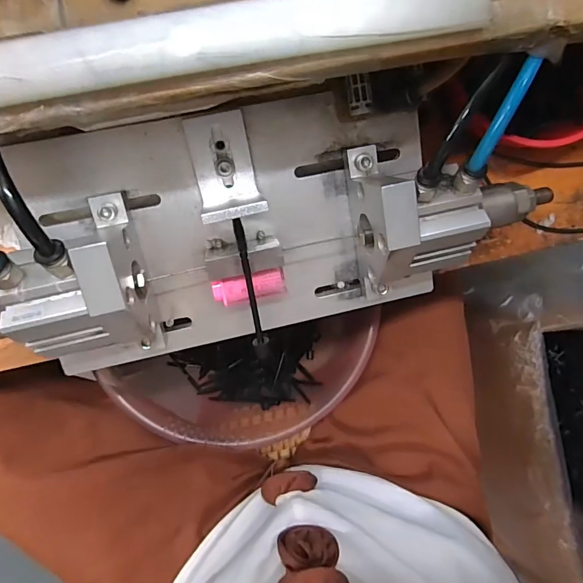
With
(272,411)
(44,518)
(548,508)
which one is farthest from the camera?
(548,508)

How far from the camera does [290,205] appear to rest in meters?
0.285

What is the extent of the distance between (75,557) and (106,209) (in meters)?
0.338

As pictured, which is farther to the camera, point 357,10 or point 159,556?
point 159,556

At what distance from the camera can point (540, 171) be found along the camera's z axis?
34.7 cm

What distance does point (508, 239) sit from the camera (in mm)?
342

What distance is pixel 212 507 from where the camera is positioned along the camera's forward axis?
0.444 m

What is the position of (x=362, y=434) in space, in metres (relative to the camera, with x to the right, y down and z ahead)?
(0.079, 0.156, 0.485)

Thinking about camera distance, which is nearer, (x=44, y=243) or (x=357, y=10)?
(x=357, y=10)

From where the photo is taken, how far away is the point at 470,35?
18.6 centimetres

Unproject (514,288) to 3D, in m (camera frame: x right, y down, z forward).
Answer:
(0.375, -0.009, 0.709)

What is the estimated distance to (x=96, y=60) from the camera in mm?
164

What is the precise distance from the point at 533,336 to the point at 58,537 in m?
0.632

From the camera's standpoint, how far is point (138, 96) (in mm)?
180

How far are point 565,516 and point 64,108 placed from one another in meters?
0.773

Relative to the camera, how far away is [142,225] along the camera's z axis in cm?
27.4

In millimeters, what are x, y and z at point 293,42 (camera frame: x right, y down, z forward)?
(1, -109, 171)

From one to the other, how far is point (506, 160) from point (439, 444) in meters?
0.289

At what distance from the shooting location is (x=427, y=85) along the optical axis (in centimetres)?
23.8

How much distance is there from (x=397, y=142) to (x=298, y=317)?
14.5 centimetres

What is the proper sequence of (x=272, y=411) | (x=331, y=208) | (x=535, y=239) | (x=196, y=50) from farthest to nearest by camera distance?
(x=272, y=411), (x=535, y=239), (x=331, y=208), (x=196, y=50)

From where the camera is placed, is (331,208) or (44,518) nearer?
(331,208)

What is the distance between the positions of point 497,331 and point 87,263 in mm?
626
